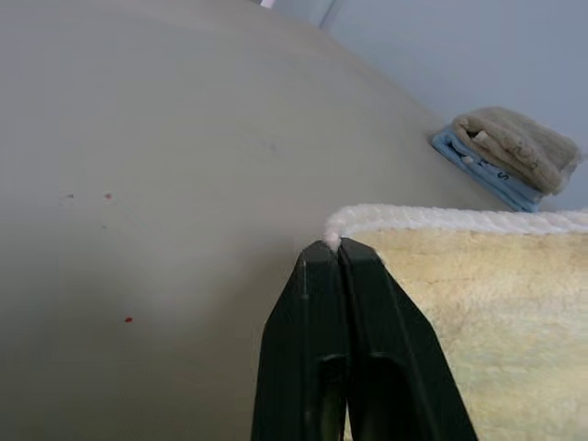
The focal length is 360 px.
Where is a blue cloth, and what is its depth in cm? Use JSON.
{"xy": [524, 197], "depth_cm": 43.7}
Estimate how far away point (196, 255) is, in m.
0.14
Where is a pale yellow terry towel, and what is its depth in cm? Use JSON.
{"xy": [497, 280], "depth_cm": 11.8}
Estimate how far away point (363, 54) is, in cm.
82.7
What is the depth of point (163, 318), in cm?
11.3
